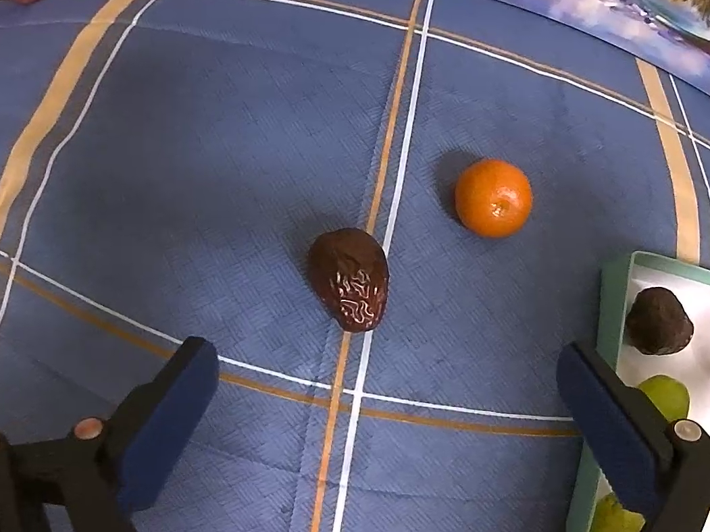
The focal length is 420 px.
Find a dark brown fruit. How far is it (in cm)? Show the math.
Pixel: (348, 267)
Opposite edges: (345, 228), (352, 331)
Apparent size = √((352 − 345)² + (331 − 228)²) = 103 px
True size ≈ 4.4 cm
Distance = focal length × true size / apparent size = 420 × 4.4 / 103 = 17.9 cm
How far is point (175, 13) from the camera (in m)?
0.239
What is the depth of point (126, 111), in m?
0.205
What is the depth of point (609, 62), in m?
0.287
